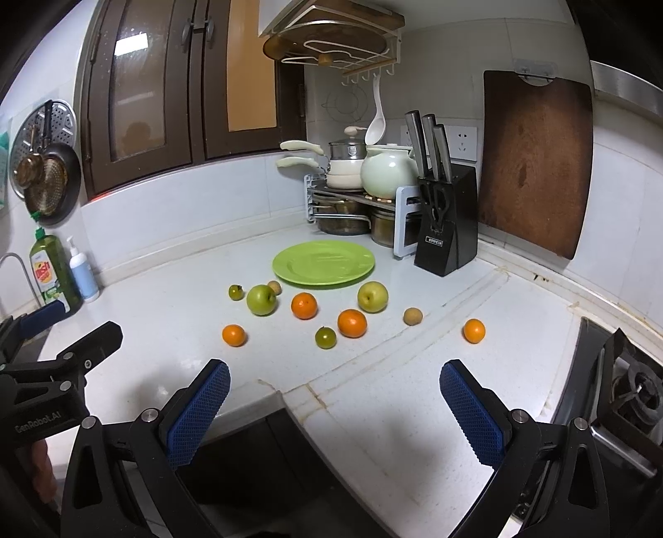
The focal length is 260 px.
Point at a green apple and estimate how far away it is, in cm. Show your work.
Position in the image: (373, 296)
Edge pixels: (357, 296), (388, 296)
Size in the image = 388 − 357 = 31 px
Physical size ≈ 4.9 cm
Depth = focal length × physical size ÷ size in the image = 260 × 4.9 ÷ 31 = 41.1 cm
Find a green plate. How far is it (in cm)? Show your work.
Position in the image: (314, 262)
Edge pixels: (272, 265), (374, 261)
Size in the image = √((374 − 272)² + (265 − 261)²) = 102 px
Physical size ≈ 21.8 cm
Depth = focal length × physical size ÷ size in the image = 260 × 21.8 ÷ 102 = 55.6 cm
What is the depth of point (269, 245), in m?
0.691
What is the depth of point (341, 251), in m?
0.615
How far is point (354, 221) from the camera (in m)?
0.710
